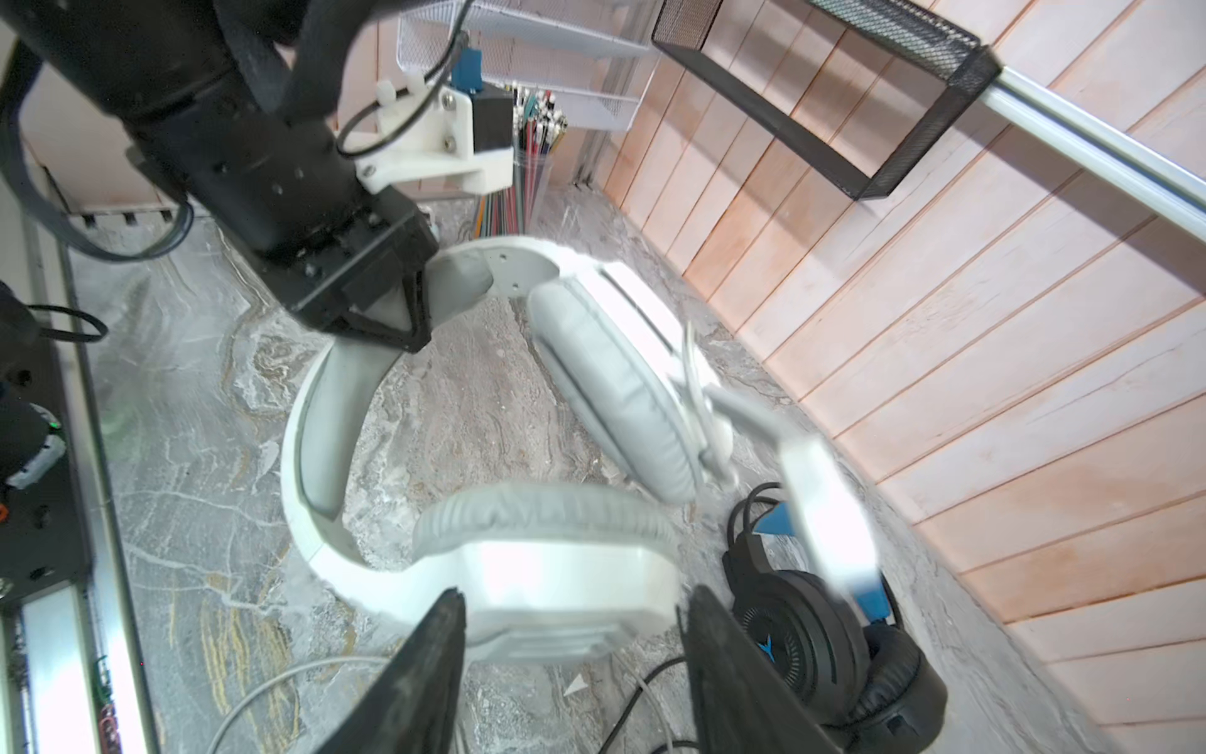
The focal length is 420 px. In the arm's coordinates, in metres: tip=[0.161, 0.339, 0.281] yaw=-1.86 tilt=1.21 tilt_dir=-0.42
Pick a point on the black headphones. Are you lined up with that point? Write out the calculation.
Black headphones: pixel (860, 677)
Going straight down, the gripper lands at: (439, 717)
Error right in the picture: about 0.283 m
Error up in the picture: about 0.018 m
Picture right, in the arm's axes = (cos(yaw), sin(yaw)) = (cos(-1.86), sin(-1.86)) = (-0.285, -0.958)
Picture up, in the arm's axes = (-sin(yaw), cos(yaw)) = (0.958, -0.285)
Move = error right * picture right + error up * picture up = 0.283 * (-0.285, -0.958) + 0.018 * (0.958, -0.285) = (-0.063, -0.276) m
New position = tip + move = (0.161, 0.339) + (-0.063, -0.276) = (0.098, 0.063) m
Length of the move = sqrt((-0.063)^2 + (-0.276)^2) = 0.283 m
Lined up (within 0.02 m)? 0.283 >= 0.02, so no
